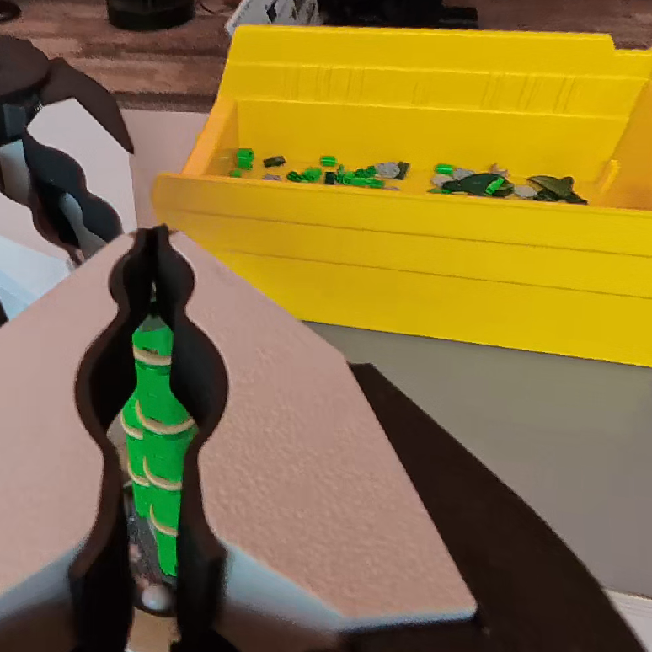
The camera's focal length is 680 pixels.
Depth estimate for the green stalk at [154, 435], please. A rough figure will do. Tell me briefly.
Roughly 7 in.
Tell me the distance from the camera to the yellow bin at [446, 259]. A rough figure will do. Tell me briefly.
I'd estimate 14 in.
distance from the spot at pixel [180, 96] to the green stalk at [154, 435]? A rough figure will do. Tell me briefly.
Just about 87 in.
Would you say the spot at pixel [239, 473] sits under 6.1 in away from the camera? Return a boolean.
True
